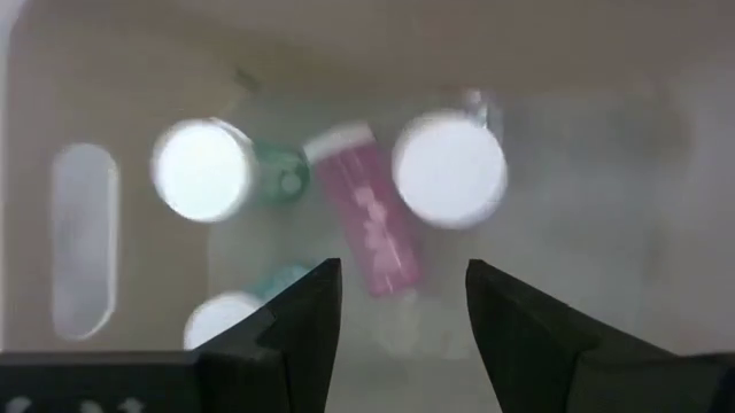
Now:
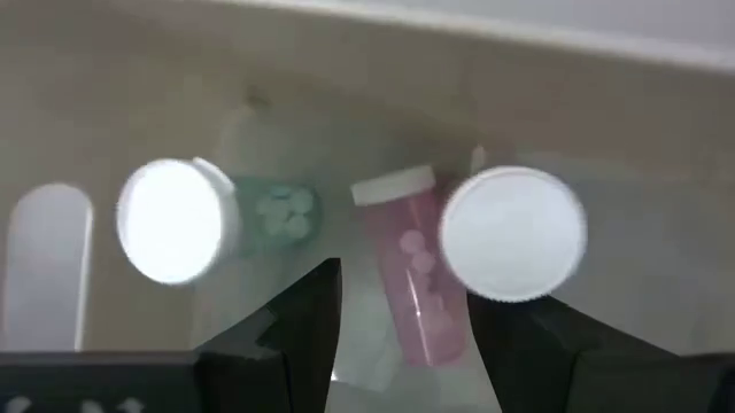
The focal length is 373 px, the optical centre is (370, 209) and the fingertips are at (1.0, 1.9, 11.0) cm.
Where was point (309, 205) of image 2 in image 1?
[297, 165]
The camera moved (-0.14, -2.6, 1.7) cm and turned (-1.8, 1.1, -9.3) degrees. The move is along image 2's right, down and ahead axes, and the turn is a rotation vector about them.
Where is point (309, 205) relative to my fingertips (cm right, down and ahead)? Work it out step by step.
Same point in image 1: (297, 165)
Lens distortion: small
With the camera's turn undone = (297, 165) rotated by (1.8, -1.1, 9.3) degrees = (298, 141)
Parallax in y = 141 - 205 = -64 px
Pixels from centre = 141 - 209 = -68 px
Depth = (focal length * move down - pixels from centre * move ahead) / parallax = (373 * (-2.6) - (-68) * 1.7) / (-64) = (-969.8 - (-115.6)) / (-64) = -854.2 / (-64) = 13.3 cm
Right of the camera = (x - centre x) * depth / focal length = (309 - 370) * 13.3 / 373 = -2.2 cm
Down from the camera = (y - centre y) * depth / focal length = (205 - 209) * 13.3 / 373 = -0.1 cm
From the fingertips = (right, down, depth) - fingertips = (-2.2, -0.1, 13.3) - (1.0, 1.9, 11.0) = (-3.2, -2.0, 2.3) cm
Between the fingers? no
